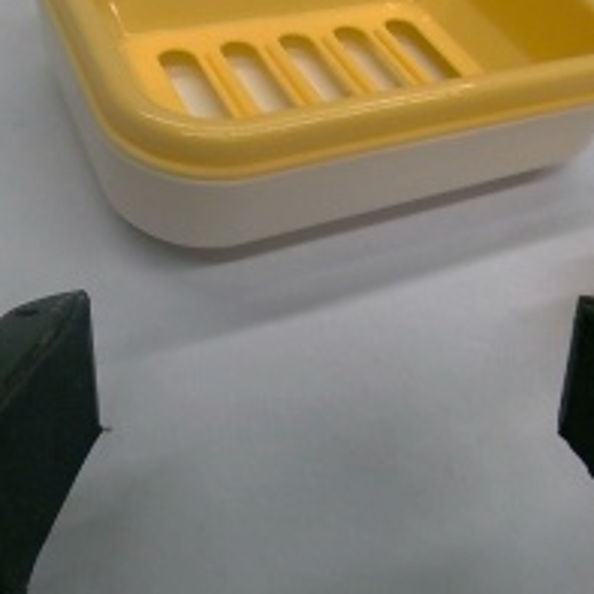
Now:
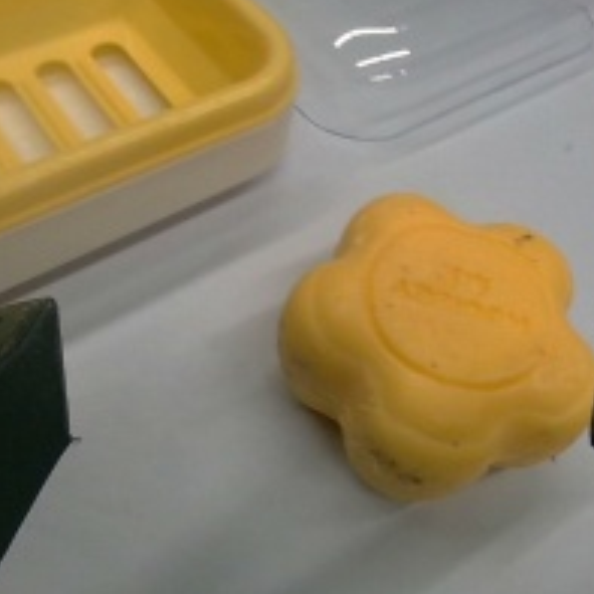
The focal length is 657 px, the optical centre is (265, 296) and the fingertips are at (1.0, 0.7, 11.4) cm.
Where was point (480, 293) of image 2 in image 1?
out of view
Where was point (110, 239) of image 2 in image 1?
[426, 193]
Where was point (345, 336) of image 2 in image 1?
out of view
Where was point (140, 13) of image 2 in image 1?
out of view
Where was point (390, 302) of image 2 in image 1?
out of view
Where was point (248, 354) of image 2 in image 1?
[559, 336]
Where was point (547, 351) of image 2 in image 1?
out of view
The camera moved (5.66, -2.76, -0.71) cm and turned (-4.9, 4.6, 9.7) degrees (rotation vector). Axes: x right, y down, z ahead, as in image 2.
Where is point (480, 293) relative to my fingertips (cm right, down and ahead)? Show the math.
Same point in image 1: out of view, so can't triangulate
Depth: about 12.8 cm
Right of the camera = (x - centre x) * depth / focal length = (480 - 265) * 12.8 / 657 = 4.2 cm
Down from the camera = (y - centre y) * depth / focal length = (293 - 296) * 12.8 / 657 = -0.1 cm
From the fingertips = (right, down, depth) - fingertips = (4.2, -0.1, 12.8) - (1.0, 0.7, 11.4) = (3.2, -0.8, 1.4) cm
Between the fingers? no
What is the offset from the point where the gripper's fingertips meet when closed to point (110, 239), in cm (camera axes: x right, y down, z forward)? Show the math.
Same point in image 1: (426, 193)
Lens distortion: small
Without the rotation = (426, 193) rotated by (4.9, -4.6, -9.7) degrees = (349, 115)
Disparity in x = 349 - 110 = 239 px
Pixels from centre = 349 - 265 = 84 px
Depth = (focal length * move right - pixels from centre * move ahead) / disparity = (657 * 5.66 - 84 * (-0.71)) / 239 = (3718.62 - (-59.64)) / 239 = 3778.26 / 239 = 15.8 cm
Right of the camera = (x - centre x) * depth / focal length = (110 - 265) * 15.8 / 657 = -3.7 cm
Down from the camera = (y - centre y) * depth / focal length = (239 - 296) * 15.8 / 657 = -1.4 cm
From the fingertips = (right, down, depth) - fingertips = (-3.7, -1.4, 15.8) - (1.0, 0.7, 11.4) = (-4.7, -2.1, 4.4) cm
Between the fingers? no
